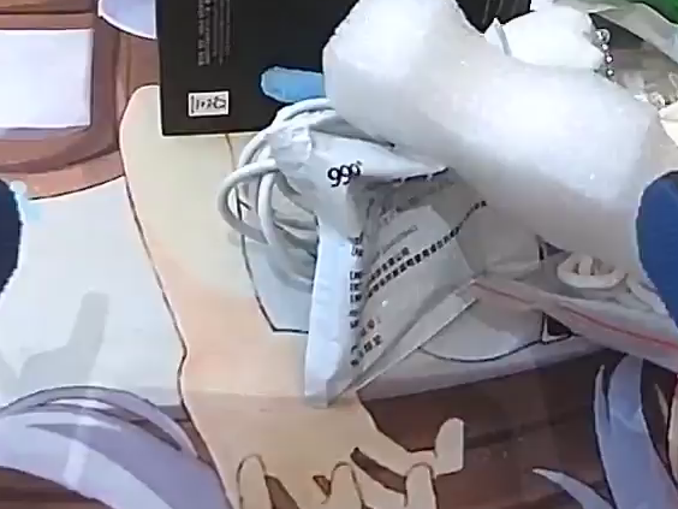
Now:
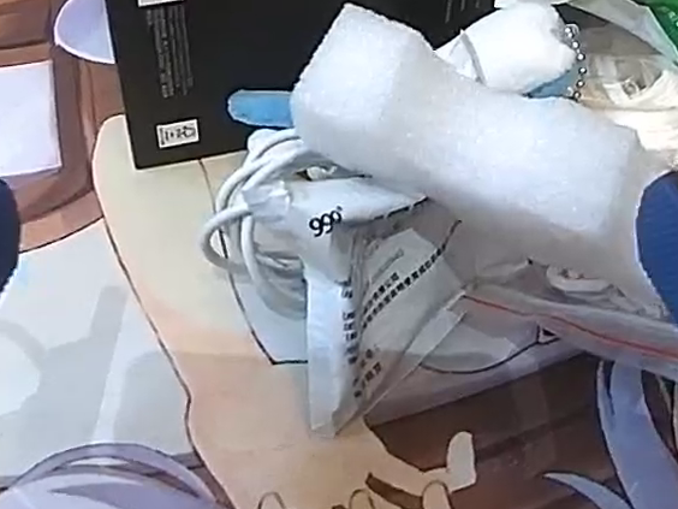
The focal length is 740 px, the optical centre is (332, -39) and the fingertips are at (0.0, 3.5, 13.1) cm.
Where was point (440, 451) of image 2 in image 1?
[430, 435]
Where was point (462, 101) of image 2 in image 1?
[490, 70]
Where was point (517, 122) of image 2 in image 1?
[543, 92]
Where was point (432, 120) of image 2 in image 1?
[459, 85]
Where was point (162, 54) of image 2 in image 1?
[203, 21]
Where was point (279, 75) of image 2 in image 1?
[314, 47]
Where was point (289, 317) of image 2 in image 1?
[296, 286]
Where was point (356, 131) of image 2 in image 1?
[384, 88]
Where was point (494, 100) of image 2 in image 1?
[522, 71]
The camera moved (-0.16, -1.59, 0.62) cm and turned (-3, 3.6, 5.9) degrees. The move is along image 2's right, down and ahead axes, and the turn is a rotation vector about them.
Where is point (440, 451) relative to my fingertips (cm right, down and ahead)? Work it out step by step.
Match in image 1: (430, 435)
Lens distortion: too large to triangulate
Depth ≈ 14.1 cm
Right of the camera ≈ 2.5 cm
Down from the camera ≈ 11.2 cm
Offset = (right, down, depth) − fingertips = (2.5, 11.2, 14.1) − (0.0, 3.5, 13.1) = (2.5, 7.7, 1.0) cm
Is that point where the fingertips would close? no
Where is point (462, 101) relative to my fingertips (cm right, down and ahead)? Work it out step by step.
Match in image 1: (490, 70)
Lens distortion: small
Corrected for the turn = (490, 70) rotated by (3, -3.6, -5.9) degrees = (449, 16)
Parallax in y = 16 − 101 = -85 px
Pixels from centre = 16 − (-39) = 55 px
Depth = (focal length × move down − pixels from centre × move ahead) / parallax = (740 × (-1.59) − 55 × 0.62) / (-85) = (-1176.6 − 34.1) / (-85) = -1210.7 / (-85) = 14.2 cm
Right of the camera = (x − centre x) × depth / focal length = (462 − 332) × 14.2 / 740 = 2.5 cm
Down from the camera = (y − centre y) × depth / focal length = (101 − (-39)) × 14.2 / 740 = 2.7 cm
Offset = (right, down, depth) − fingertips = (2.5, 2.7, 14.2) − (0.0, 3.5, 13.1) = (2.5, -0.8, 1.1) cm
Is that point where the fingertips would close? maybe
